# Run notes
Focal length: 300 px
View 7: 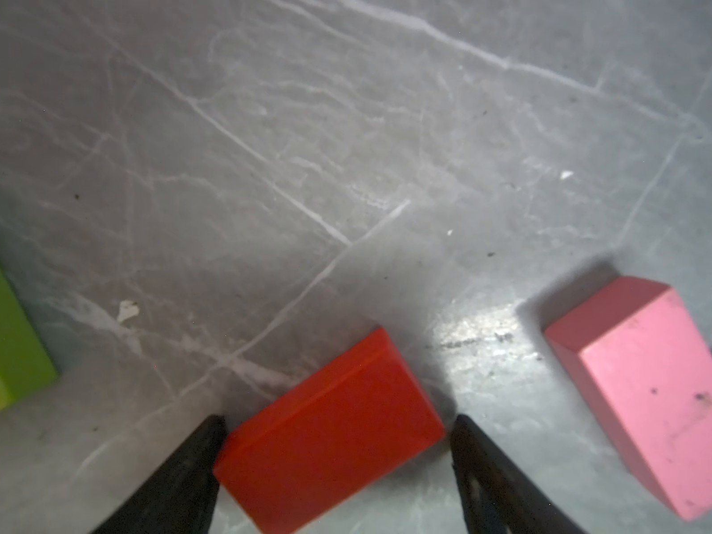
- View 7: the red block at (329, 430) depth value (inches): 3.2
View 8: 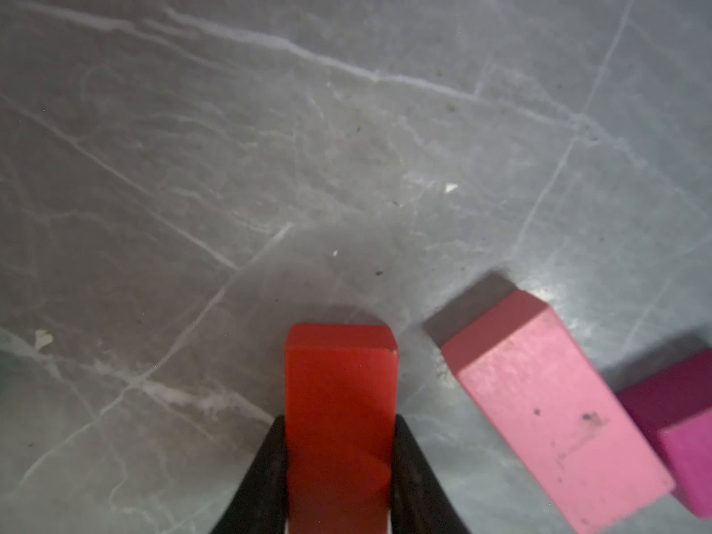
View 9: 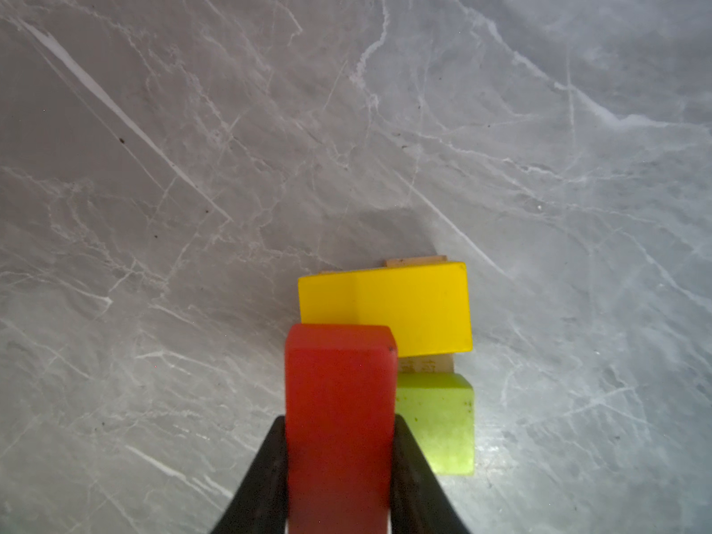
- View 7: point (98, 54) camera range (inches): 3.1
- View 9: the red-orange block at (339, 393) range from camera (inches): 3.1
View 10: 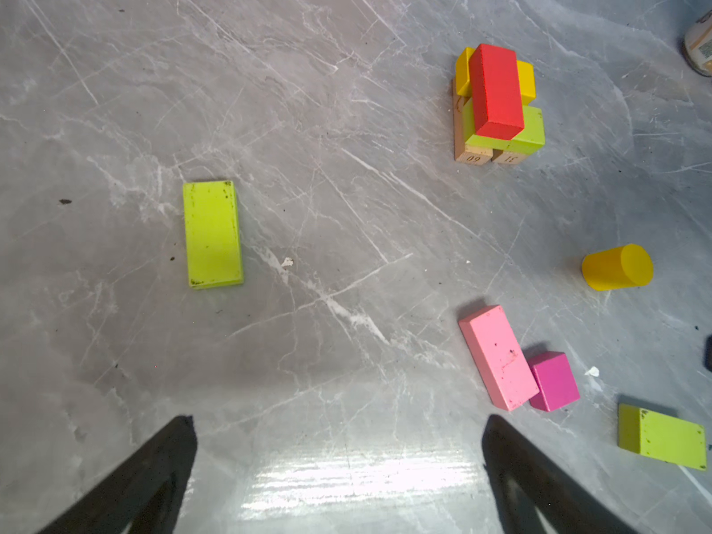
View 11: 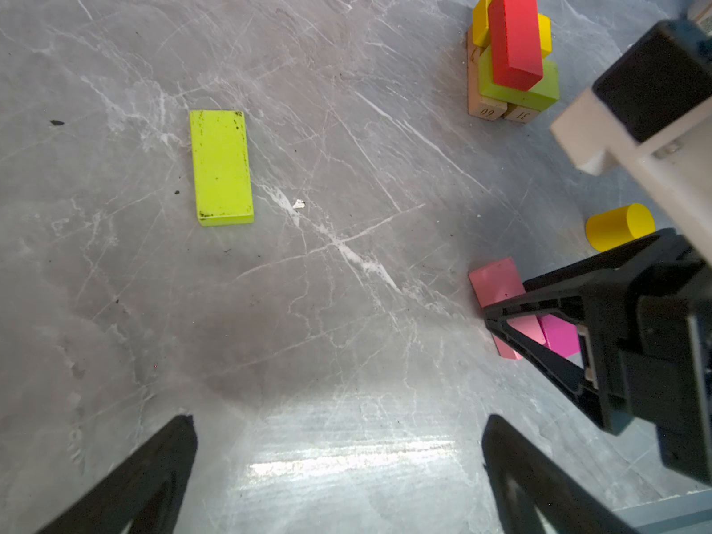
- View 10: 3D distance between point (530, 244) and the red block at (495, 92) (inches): 4.5
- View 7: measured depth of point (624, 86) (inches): 3.4
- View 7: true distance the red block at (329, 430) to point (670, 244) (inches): 4.4
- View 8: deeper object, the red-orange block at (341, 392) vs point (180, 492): point (180, 492)
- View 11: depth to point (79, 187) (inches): 6.1
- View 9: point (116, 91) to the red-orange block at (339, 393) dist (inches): 6.4
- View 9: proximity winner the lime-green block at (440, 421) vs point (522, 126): lime-green block at (440, 421)
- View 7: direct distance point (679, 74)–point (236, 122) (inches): 4.9
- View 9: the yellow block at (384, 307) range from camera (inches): 4.3
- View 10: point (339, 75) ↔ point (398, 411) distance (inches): 9.4
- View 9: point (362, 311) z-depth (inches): 4.3
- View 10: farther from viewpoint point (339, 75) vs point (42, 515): point (339, 75)
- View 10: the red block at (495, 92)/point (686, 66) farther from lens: point (686, 66)
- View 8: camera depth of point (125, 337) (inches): 3.7
